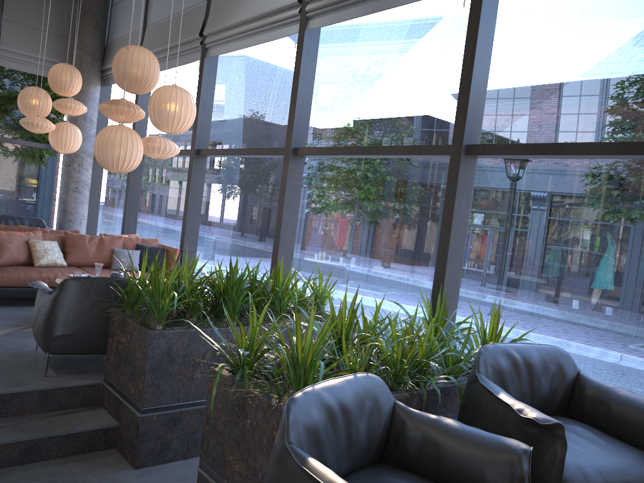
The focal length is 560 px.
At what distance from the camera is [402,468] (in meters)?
2.45

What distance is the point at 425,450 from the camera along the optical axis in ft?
7.75

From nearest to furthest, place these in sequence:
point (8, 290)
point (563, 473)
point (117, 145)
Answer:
point (563, 473) → point (117, 145) → point (8, 290)

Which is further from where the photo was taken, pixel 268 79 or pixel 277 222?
pixel 268 79

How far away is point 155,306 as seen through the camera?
367cm

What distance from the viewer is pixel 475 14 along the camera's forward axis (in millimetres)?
3987

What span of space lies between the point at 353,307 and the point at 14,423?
7.63 ft

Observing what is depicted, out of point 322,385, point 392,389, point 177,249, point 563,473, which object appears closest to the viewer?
point 322,385

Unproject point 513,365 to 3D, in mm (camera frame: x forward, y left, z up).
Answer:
(3051, -1048, -680)

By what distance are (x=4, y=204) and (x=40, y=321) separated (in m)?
15.2

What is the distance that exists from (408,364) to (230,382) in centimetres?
101

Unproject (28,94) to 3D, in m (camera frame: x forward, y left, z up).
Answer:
(8.19, 4.31, 2.16)

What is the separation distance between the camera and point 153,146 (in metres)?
5.78

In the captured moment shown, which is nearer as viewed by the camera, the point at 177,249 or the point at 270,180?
the point at 270,180

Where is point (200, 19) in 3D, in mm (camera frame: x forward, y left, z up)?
(7202, 1563, 2863)

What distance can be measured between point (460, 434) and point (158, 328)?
210cm

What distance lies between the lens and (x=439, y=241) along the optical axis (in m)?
4.10

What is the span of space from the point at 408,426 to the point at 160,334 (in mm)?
1829

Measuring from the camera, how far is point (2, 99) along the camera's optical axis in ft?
33.4

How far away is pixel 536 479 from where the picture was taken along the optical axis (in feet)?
7.93

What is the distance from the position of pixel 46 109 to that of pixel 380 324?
7088 mm

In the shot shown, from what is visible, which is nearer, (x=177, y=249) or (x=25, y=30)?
(x=177, y=249)

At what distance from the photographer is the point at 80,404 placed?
3994 mm
